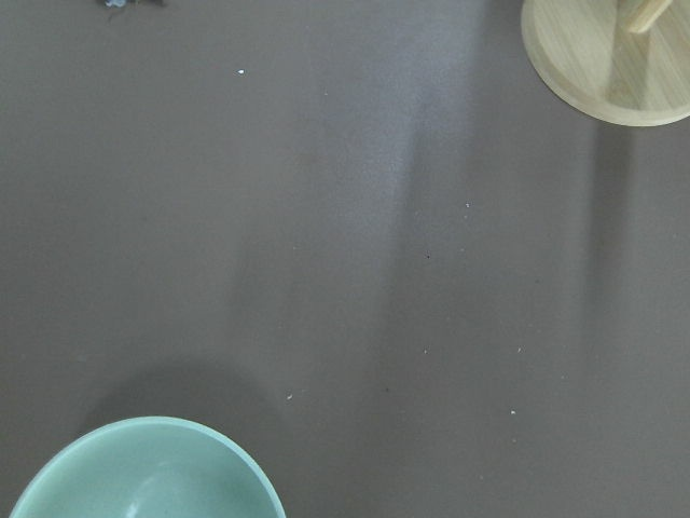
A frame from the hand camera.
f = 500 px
The distance from the camera to the surface at 625,132 is 34.2 cm.
Relative to the camera, the surface at 486,68 sits at a depth of 35.2 cm.
In the real scene, the surface at 74,331 and the surface at 220,62 are separated by 20.4 cm, point to point.
Along the camera's viewing axis, the surface at 220,62 is 35.0 cm out.
Straight-line distance, the surface at 486,68 to the surface at 187,354: 27.9 cm.
